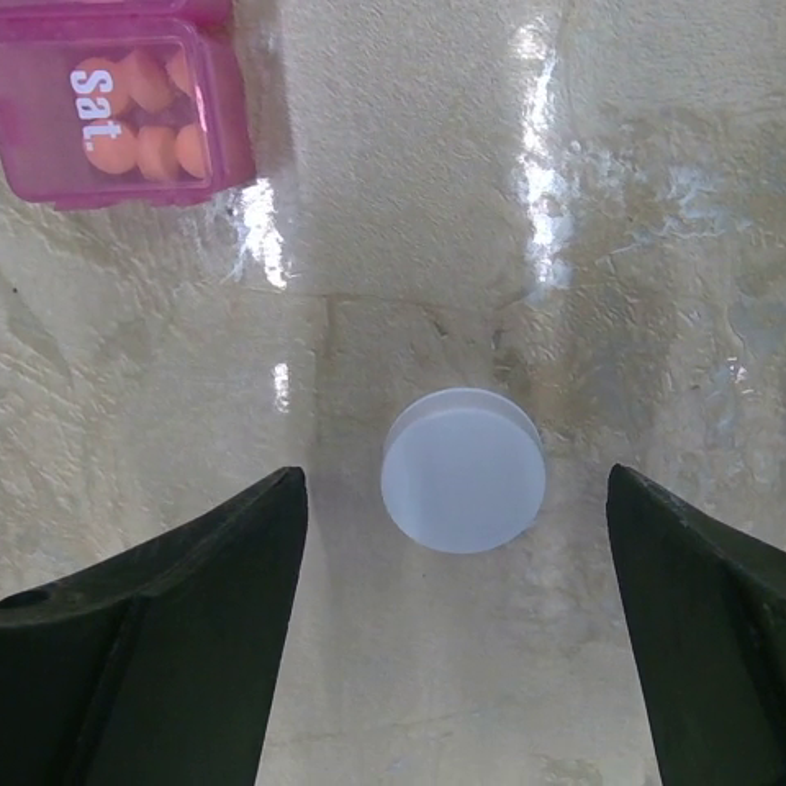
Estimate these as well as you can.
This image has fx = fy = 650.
Prompt: distance from fingertips to the round white cap at pixel 462,469?
Response: Approximately 4 mm.

